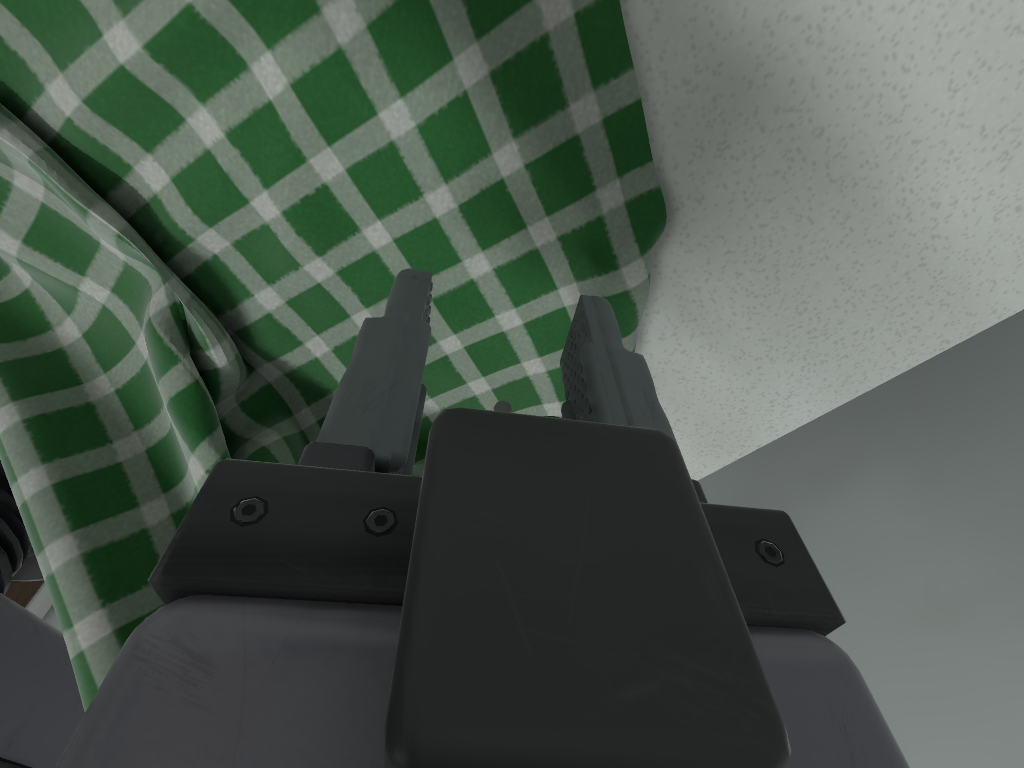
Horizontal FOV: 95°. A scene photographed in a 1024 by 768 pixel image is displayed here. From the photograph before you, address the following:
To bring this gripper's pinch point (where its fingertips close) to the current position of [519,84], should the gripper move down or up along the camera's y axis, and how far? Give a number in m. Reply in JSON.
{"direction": "up", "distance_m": 0.087}

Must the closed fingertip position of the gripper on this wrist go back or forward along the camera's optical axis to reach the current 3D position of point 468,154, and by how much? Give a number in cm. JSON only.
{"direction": "forward", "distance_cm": 2.9}

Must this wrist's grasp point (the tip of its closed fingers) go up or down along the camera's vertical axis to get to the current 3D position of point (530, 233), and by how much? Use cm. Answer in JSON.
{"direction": "up", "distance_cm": 4.5}

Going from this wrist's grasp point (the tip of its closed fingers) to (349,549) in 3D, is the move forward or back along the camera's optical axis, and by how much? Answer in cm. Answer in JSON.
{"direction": "back", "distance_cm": 9.4}

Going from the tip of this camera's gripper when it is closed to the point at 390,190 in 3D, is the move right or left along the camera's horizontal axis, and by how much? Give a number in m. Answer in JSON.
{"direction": "left", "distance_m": 0.047}

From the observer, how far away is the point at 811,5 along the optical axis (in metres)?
0.158

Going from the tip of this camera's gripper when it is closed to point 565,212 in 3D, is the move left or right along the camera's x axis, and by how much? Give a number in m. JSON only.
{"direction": "right", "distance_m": 0.026}

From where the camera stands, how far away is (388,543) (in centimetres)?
6.5

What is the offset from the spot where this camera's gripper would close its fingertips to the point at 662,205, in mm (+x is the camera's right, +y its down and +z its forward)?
(66, -52, 38)

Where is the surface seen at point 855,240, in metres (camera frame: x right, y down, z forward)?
(0.157, -0.066, 0.214)

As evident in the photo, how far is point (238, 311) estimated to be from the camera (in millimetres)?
229

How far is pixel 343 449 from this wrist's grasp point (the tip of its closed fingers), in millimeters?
83

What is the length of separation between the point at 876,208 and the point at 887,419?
14.13 inches

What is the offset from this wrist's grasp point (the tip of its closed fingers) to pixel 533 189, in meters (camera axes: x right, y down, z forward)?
(0.013, -0.059, 0.038)

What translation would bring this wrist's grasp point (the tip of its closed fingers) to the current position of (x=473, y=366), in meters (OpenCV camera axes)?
(-0.017, 0.012, 0.098)

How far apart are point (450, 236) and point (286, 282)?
81mm

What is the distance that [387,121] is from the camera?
0.582ft

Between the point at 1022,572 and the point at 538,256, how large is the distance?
43.8 cm

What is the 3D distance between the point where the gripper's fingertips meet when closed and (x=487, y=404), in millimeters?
123

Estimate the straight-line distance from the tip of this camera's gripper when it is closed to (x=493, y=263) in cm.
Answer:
6.9
